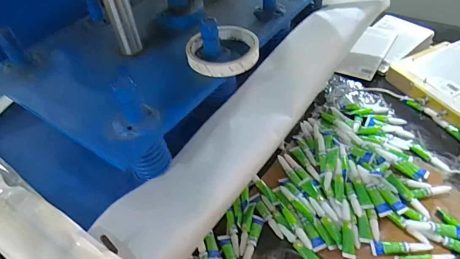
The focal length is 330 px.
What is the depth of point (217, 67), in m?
0.41
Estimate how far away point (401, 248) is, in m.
0.45
